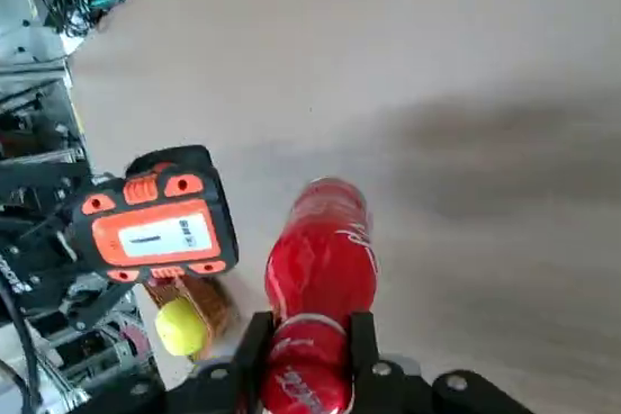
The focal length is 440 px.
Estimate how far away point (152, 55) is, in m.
0.809
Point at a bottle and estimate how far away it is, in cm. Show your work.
Pixel: (318, 266)
Edge pixels: (269, 302), (372, 305)
Size in pixels = √((372 − 269)² + (305 − 302)²) = 103 px
Actual size ≈ 4.0 cm
Distance from the camera = focal length × actual size ÷ size in pixels = 440 × 4.0 ÷ 103 = 17.1 cm
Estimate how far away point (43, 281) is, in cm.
29.8
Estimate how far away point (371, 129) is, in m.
0.488
